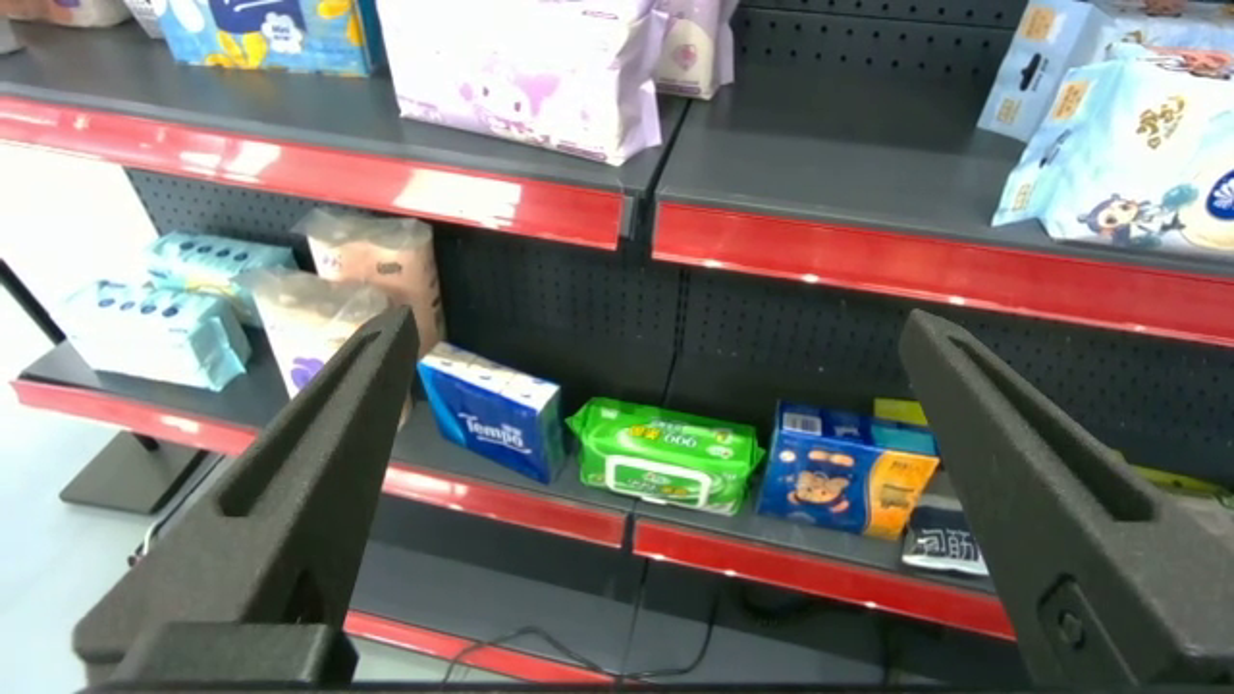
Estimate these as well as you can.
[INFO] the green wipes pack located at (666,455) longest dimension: 17 centimeters
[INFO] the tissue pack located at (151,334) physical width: 11 centimeters
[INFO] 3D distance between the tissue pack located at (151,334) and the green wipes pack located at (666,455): 61 centimeters
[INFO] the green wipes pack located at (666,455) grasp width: 10 centimeters
